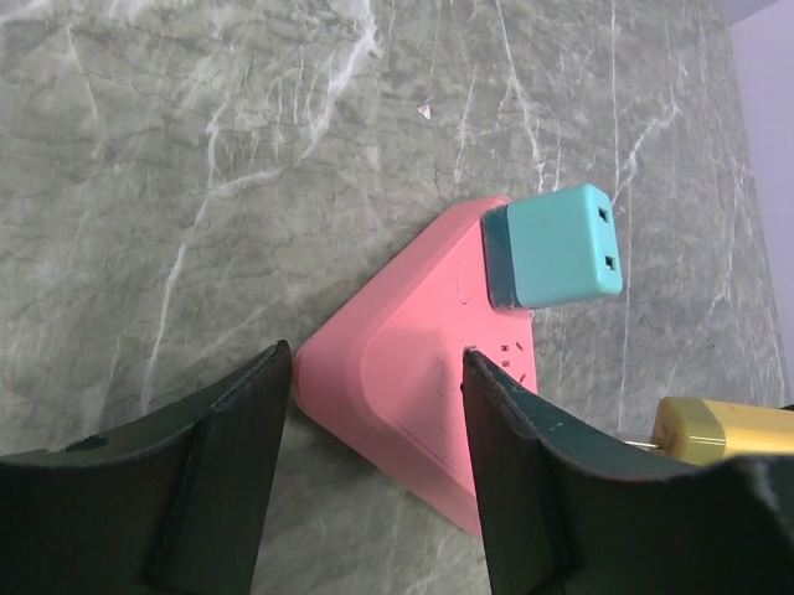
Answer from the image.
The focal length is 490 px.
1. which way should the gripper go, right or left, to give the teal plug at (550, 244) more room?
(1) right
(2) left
(2)
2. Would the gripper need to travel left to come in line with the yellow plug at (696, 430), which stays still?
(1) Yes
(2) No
(2)
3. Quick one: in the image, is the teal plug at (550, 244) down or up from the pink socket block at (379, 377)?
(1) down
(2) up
(2)
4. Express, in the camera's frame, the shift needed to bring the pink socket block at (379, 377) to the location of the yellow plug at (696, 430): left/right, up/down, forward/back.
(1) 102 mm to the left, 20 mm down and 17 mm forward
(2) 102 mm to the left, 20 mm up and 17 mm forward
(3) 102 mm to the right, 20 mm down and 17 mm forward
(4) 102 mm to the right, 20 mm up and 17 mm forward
(3)
